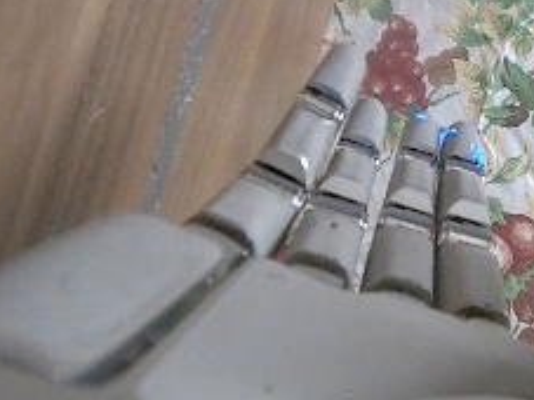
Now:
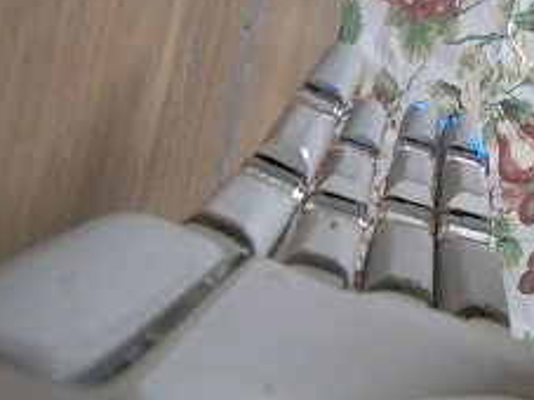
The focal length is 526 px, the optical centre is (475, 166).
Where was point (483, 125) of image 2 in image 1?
hidden
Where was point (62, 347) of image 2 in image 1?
on the gripper
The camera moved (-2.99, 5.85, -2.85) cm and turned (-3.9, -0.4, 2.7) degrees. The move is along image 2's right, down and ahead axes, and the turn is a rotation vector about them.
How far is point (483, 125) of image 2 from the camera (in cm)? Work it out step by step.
Match in image 1: hidden, so can't triangulate
Depth by eye ≈ 57.4 cm
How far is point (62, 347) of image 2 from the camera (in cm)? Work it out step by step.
Match in image 1: it moves with the camera, so can't triangulate
Depth by eye ≈ 5.7 cm
